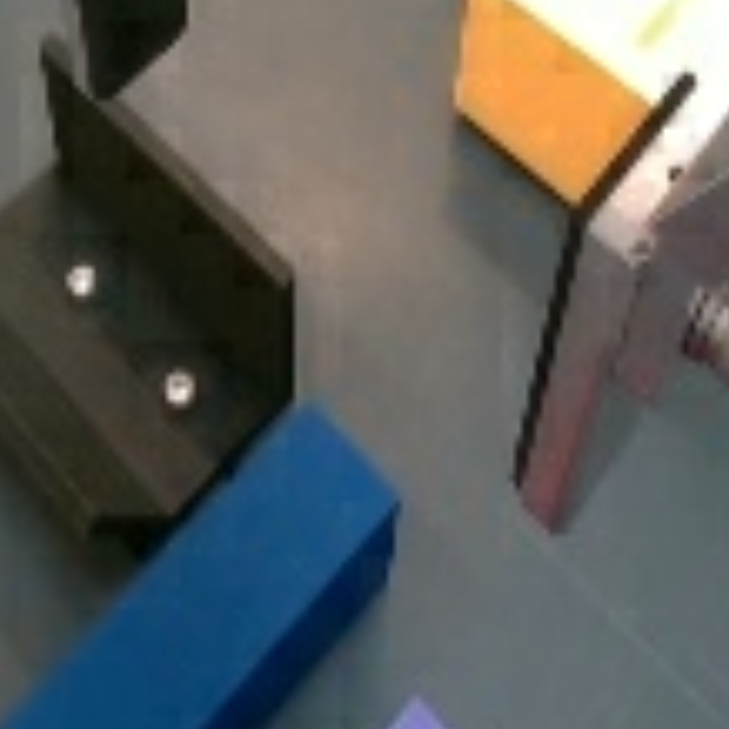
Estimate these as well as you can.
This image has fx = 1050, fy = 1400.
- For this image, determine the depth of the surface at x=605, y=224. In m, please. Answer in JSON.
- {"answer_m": 0.116}
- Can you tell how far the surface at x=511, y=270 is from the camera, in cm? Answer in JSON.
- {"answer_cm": 39.4}
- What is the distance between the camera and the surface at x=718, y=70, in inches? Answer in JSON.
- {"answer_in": 14.8}
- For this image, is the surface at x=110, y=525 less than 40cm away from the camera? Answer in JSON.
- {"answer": true}
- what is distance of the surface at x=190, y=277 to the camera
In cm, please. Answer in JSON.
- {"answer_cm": 35.5}
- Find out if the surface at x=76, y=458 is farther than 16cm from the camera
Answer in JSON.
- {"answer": true}
